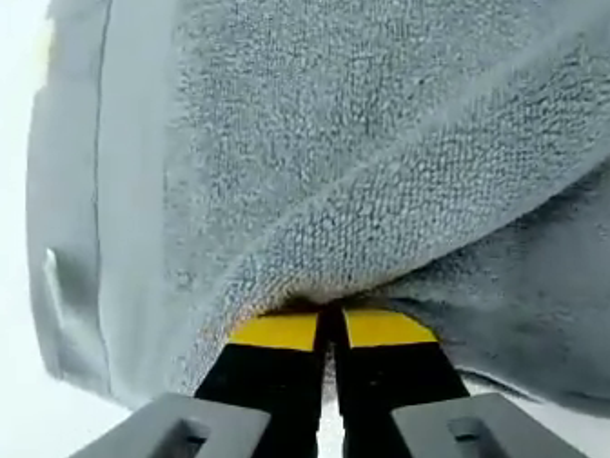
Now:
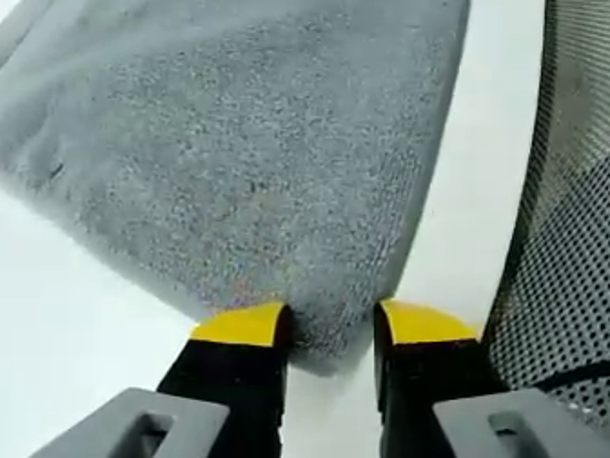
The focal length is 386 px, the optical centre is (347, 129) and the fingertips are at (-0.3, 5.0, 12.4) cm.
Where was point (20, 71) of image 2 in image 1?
[124, 257]
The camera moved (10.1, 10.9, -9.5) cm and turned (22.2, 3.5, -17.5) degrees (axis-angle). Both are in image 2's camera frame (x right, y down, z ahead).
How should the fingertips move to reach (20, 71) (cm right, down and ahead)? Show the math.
Same point in image 1: (124, 257)
Lens distortion: too large to triangulate
Depth ≈ 20.0 cm
Right of the camera ≈ -23.4 cm
Down from the camera ≈ -4.2 cm
From the fingertips = (right, down, depth) − fingertips = (-23.4, -4.2, 20.0) − (-0.3, 5.0, 12.4) = (-23.1, -9.2, 7.6) cm
Would closing now pinch that exact spot? no
